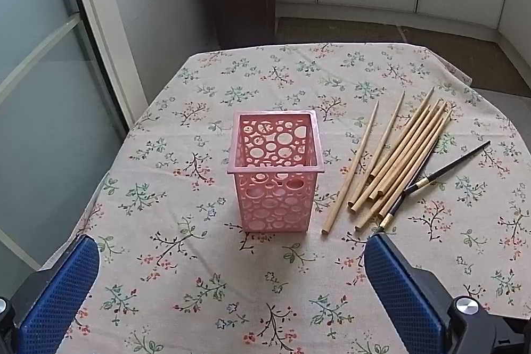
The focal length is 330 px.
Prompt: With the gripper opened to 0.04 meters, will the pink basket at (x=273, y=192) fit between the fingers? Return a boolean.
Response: false

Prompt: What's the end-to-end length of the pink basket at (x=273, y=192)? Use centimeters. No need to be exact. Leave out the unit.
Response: 12

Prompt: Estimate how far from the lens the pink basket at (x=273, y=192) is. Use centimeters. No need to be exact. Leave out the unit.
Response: 28

